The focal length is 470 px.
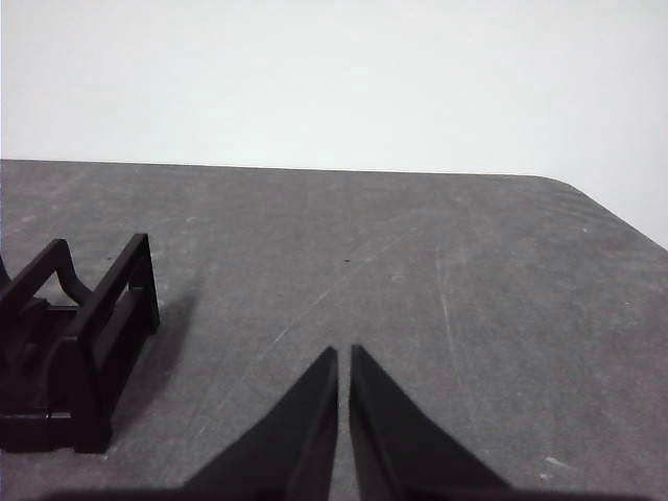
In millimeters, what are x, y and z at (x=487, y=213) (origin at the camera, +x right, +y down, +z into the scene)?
(191, -47, 619)

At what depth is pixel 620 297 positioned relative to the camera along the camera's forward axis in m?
0.44

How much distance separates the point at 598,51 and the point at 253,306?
624 millimetres

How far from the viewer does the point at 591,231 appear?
1.924 feet

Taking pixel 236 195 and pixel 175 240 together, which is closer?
pixel 175 240

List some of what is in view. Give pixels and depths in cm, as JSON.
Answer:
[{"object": "rack", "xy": [73, 346], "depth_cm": 22.7}]

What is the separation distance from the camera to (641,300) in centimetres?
44.4

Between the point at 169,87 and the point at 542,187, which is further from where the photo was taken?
the point at 542,187

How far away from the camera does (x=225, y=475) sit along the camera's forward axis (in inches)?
2.72

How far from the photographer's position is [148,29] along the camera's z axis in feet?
2.11

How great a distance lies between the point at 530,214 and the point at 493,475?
1.989 ft

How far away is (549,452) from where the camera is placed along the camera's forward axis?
10.99 inches

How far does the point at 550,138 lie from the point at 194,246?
0.56m

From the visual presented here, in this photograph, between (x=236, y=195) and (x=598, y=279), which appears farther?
(x=236, y=195)

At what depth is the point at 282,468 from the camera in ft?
0.23

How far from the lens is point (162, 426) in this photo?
0.28 m

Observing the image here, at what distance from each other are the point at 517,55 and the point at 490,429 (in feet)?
1.89

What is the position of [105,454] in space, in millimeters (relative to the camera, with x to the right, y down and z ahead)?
(-130, 113, 259)
